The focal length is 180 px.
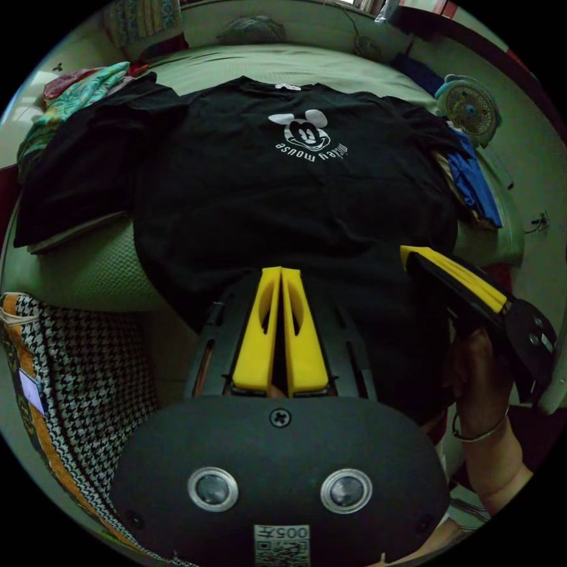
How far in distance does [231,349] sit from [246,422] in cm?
3.2

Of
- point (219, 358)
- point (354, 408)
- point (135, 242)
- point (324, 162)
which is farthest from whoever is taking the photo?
point (324, 162)

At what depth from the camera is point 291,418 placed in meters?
0.047

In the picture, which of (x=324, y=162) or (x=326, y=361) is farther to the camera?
(x=324, y=162)

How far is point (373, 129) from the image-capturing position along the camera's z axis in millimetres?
233

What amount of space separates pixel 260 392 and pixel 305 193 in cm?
20.4

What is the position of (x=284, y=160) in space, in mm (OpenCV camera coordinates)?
(2, -160, 205)

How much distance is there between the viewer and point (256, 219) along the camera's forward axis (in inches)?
7.42

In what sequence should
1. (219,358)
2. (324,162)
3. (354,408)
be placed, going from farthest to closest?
(324,162)
(219,358)
(354,408)

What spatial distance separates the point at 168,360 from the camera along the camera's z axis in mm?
540

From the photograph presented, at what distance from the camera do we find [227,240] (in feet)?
0.604

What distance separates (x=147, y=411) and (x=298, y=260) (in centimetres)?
68.1

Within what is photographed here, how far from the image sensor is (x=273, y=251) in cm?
18.8

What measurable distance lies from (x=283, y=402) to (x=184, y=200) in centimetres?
22.6

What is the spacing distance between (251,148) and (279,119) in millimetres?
83

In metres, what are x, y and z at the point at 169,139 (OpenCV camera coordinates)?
(-0.174, -0.219, 0.190)

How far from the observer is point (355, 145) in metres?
0.223

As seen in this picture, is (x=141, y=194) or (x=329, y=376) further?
(x=141, y=194)

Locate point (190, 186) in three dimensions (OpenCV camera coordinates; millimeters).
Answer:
(-115, -119, 187)

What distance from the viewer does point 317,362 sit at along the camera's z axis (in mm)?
70

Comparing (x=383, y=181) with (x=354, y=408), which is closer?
(x=354, y=408)

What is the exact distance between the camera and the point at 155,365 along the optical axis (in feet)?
1.717

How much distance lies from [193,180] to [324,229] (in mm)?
173
